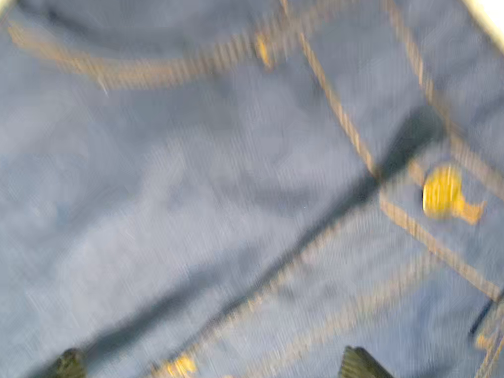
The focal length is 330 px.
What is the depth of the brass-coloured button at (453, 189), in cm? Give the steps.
Actual span: about 2.3 cm
Opposite edges: (449, 216), (458, 168)
Apparent span = sqrt((458 - 449)^2 + (216 - 168)^2) = 49 px
Depth = focal length * actual span / apparent span = 330 * 2.3 / 49 = 15.5 cm
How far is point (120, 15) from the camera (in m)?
0.179
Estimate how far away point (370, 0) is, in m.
0.158
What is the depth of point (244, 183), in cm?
18.5
